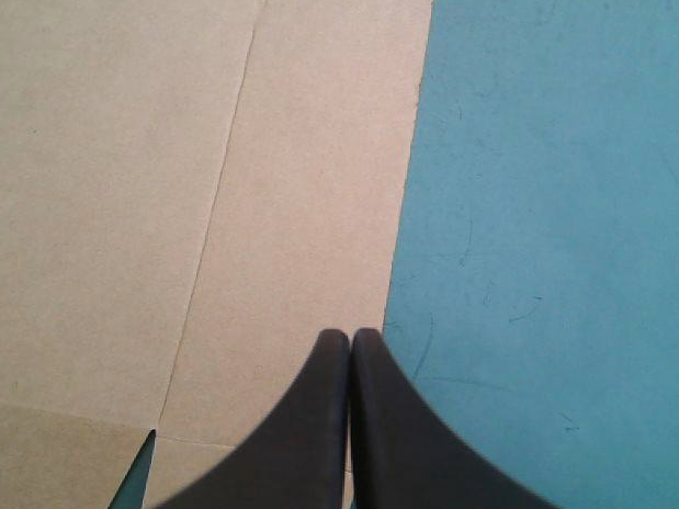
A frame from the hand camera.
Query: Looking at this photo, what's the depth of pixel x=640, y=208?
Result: About 0.295 meters
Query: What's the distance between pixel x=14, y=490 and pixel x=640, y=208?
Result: About 0.343 meters
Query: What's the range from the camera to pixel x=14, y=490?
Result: About 0.260 meters
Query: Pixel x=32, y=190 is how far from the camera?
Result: About 0.284 meters
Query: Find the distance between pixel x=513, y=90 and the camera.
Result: About 0.304 meters
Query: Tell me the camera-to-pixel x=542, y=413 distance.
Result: About 0.276 meters
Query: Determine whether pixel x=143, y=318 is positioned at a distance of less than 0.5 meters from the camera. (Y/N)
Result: Y
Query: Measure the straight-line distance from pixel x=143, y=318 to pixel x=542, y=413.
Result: About 0.205 meters
